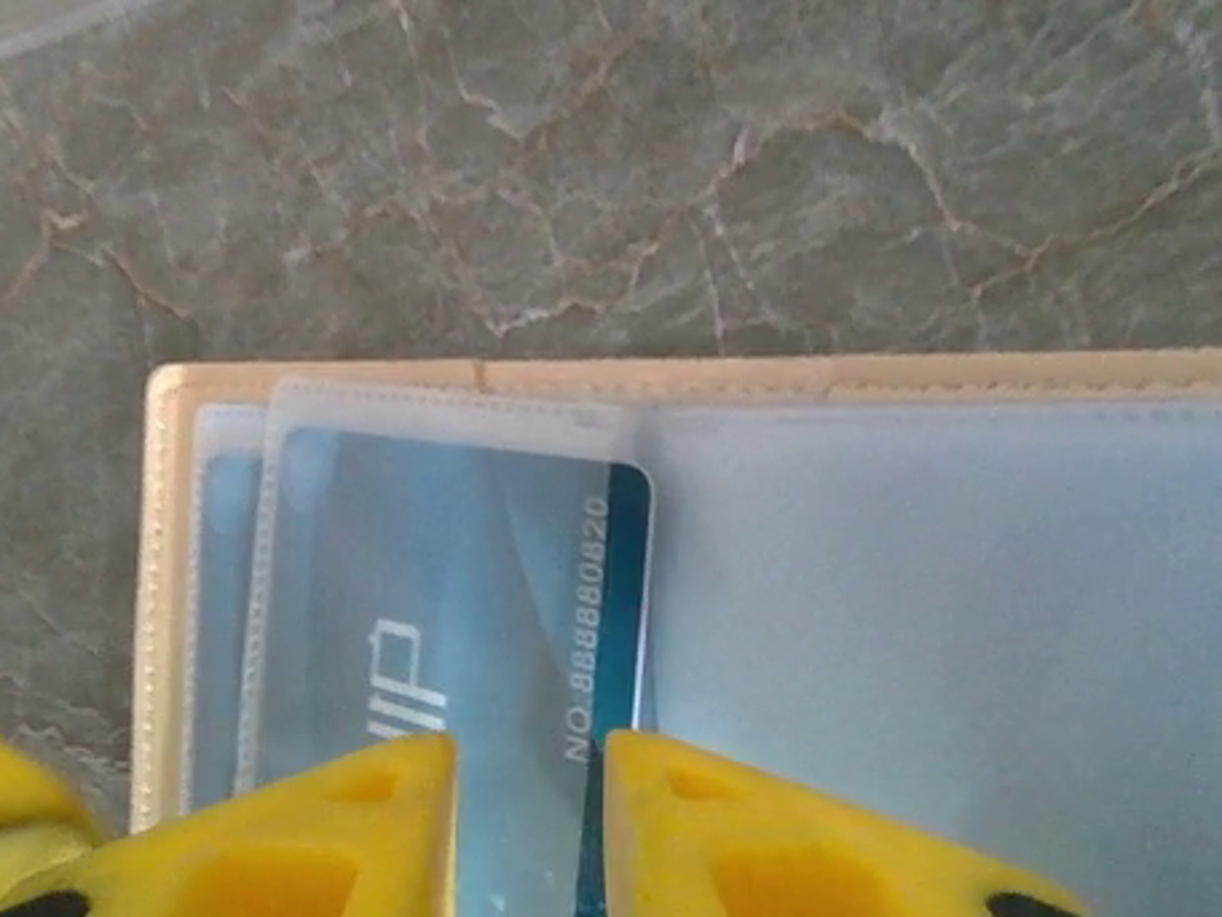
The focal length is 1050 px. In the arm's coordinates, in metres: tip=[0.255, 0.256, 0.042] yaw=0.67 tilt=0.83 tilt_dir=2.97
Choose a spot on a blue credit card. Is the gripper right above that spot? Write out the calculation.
Blue credit card: at (456, 585)
Where the gripper would land: (662, 739)
Error right in the image ≈ -0.026 m
Error up in the image ≈ 0.015 m
Image right, in the arm's axes = (cos(yaw), sin(yaw)) = (cos(0.67), sin(0.67)) = (0.784, 0.621)
Image up, in the arm's axes = (-sin(yaw), cos(yaw)) = (-0.621, 0.784)
Move = error right × image right + error up × image up = -0.026 × (0.784, 0.621) + 0.015 × (-0.621, 0.784) = (-0.030, -0.004) m
New position = tip + move = (0.255, 0.256) + (-0.030, -0.004) = (0.225, 0.252) m
Distance to move = √((-0.030)² + (-0.004)²) = 0.030 m
Lined up (within 0.02 m)? 0.030 ≥ 0.02, so no
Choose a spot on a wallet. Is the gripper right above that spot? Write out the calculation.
Wallet: at (1041, 609)
Where the gripper would land: (662, 739)
Error right in the image ≈ 0.037 m
Error up in the image ≈ 0.015 m
Image right, in the arm's axes = (cos(yaw), sin(yaw)) = (cos(0.67), sin(0.67)) = (0.784, 0.621)
Image up, in the arm's axes = (-sin(yaw), cos(yaw)) = (-0.621, 0.784)
Move = error right × image right + error up × image up = 0.037 × (0.784, 0.621) + 0.015 × (-0.621, 0.784) = (0.020, 0.035) m
New position = tip + move = (0.255, 0.256) + (0.020, 0.035) = (0.275, 0.291) m
Distance to move = √(0.020² + 0.035²) = 0.040 m
Lined up (within 0.02 m)? 0.040 ≥ 0.02, so no
